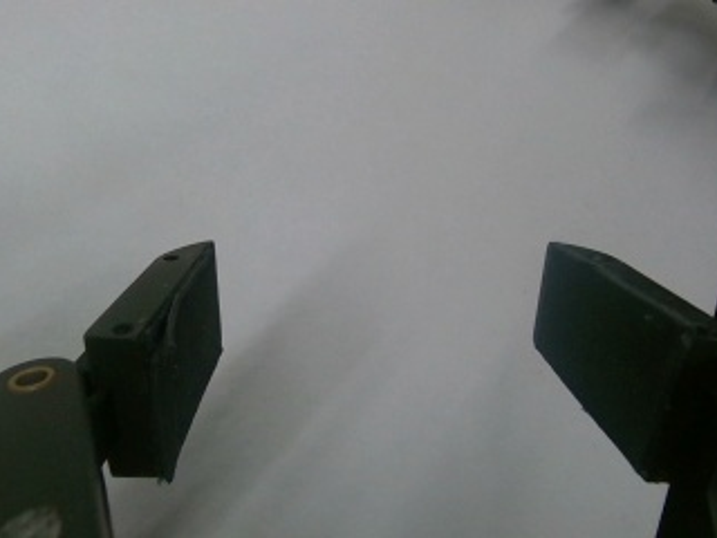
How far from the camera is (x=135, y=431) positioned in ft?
0.225

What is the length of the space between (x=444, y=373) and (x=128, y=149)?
0.127 m

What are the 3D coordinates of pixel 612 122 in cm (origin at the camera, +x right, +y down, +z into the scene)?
(12.8, -7.4, 25.2)

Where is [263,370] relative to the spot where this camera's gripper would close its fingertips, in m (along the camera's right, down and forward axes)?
(-0.030, 0.027, 0.026)

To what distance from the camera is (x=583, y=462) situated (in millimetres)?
154

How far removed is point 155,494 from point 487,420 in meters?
0.097

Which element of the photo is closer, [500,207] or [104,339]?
[104,339]

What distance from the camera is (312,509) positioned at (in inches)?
4.92

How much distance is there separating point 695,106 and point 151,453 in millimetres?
327

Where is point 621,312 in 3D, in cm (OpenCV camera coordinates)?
(4.3, 0.7, 8.2)

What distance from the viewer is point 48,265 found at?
133 mm

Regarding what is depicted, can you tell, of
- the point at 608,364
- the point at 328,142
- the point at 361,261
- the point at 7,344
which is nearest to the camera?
the point at 608,364

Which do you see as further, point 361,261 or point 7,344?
point 361,261

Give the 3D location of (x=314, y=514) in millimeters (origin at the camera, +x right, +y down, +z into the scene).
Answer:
(-11, 63, 125)

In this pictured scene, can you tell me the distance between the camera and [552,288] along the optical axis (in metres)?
0.100

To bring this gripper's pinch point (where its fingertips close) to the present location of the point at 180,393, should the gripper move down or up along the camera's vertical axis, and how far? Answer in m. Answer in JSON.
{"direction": "down", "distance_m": 0.018}

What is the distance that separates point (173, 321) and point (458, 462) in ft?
0.334

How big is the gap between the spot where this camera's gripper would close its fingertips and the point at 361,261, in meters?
0.054

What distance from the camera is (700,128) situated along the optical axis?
272 mm

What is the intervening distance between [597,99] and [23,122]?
0.258 meters

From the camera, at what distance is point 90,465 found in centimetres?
5.0

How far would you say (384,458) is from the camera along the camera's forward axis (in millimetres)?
137

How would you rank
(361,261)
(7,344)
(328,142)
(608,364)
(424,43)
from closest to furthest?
(608,364) → (7,344) → (361,261) → (328,142) → (424,43)

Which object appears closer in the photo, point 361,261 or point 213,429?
point 213,429

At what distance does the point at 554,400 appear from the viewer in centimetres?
16.2

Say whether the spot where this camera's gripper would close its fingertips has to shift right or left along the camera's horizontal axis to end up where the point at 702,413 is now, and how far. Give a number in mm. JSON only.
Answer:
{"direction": "right", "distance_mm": 46}

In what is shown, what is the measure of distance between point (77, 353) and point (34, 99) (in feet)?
0.301
